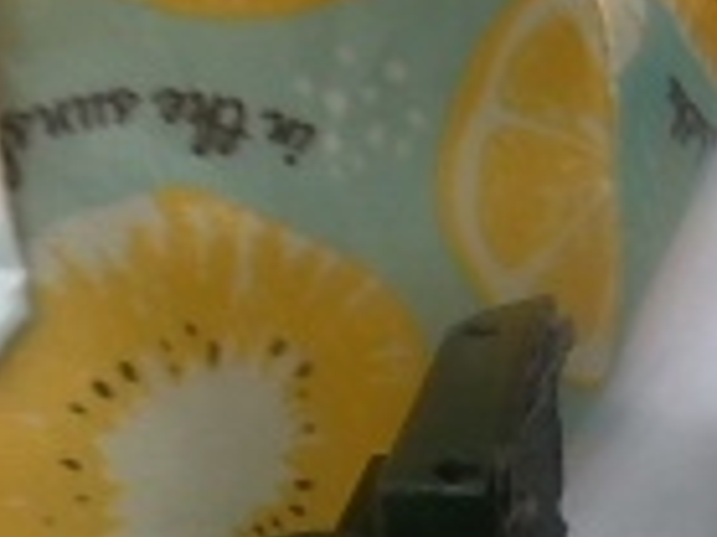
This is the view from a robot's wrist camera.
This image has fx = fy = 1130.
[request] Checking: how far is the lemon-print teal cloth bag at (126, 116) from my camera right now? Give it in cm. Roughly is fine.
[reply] 10 centimeters
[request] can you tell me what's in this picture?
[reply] A blurry close-up of teal material printed with yellow fruit slices and dark lettering, with a dark gripper part in front and a whitish area at the lower right.
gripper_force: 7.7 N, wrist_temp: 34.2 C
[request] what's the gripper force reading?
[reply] 7.7 N
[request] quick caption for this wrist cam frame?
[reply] Gripper over fruit-print material
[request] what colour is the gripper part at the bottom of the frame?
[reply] It's black or very dark grey.
